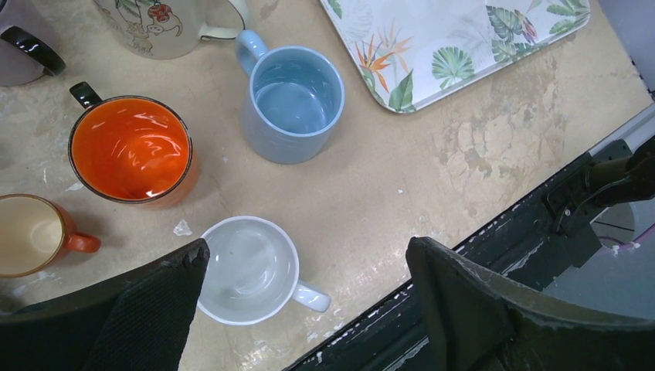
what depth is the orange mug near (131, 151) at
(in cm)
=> Estimated at 33 centimeters.
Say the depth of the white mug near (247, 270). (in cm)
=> Approximately 35 centimeters.
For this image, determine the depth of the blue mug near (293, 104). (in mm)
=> Roughly 386 millimeters from the viewpoint.
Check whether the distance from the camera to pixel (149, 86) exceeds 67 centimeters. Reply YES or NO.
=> NO
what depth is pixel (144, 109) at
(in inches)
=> Maybe 11 inches.
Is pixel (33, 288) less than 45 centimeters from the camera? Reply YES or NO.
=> YES
